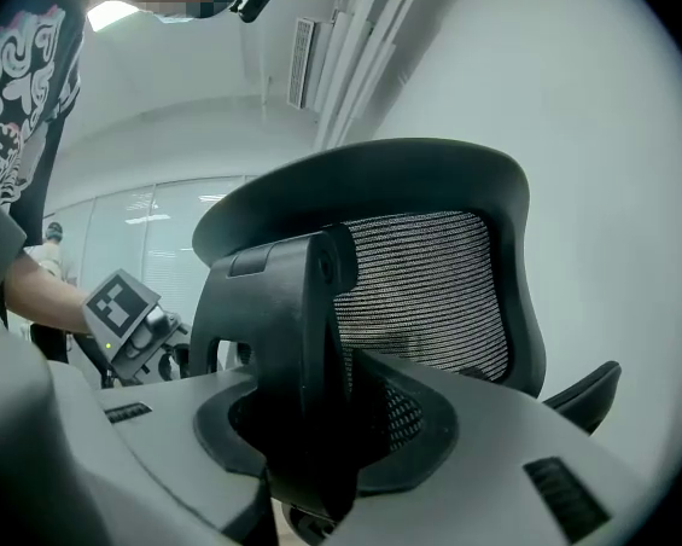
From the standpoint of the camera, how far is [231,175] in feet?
5.35

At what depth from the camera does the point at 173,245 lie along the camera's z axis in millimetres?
1397

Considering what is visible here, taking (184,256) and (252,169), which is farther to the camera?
(252,169)

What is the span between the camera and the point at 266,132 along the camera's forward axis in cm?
178.2

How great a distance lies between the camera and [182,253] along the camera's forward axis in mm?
1425

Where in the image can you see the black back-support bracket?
[292, 352]

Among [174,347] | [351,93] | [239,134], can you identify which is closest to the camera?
[174,347]

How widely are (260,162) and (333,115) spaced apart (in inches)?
37.98

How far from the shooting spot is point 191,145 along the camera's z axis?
4.860 ft

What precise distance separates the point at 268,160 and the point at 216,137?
2.560ft

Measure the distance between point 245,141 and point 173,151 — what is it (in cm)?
93.8

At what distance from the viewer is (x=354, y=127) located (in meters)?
2.12

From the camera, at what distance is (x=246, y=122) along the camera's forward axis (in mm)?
1706

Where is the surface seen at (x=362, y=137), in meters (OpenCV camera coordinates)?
(0.298, -1.696, 1.945)

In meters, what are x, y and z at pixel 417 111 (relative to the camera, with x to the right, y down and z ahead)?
(0.606, -1.213, 1.052)

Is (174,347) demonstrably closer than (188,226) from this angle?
Yes

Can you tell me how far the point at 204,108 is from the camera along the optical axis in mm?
1479

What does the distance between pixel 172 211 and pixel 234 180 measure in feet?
2.54
